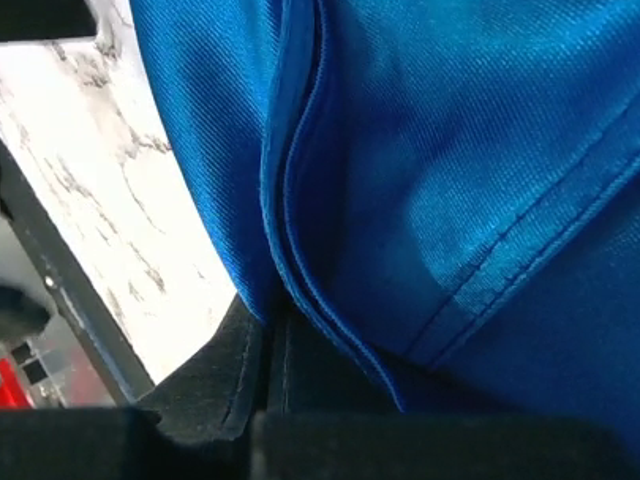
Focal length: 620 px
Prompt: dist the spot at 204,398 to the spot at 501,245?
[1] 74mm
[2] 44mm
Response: 2

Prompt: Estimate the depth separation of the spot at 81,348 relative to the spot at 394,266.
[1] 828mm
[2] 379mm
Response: 2

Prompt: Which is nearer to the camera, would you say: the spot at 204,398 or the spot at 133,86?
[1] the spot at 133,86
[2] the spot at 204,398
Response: 2

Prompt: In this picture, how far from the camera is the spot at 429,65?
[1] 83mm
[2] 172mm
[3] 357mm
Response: 1

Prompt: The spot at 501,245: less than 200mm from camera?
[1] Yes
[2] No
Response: 1

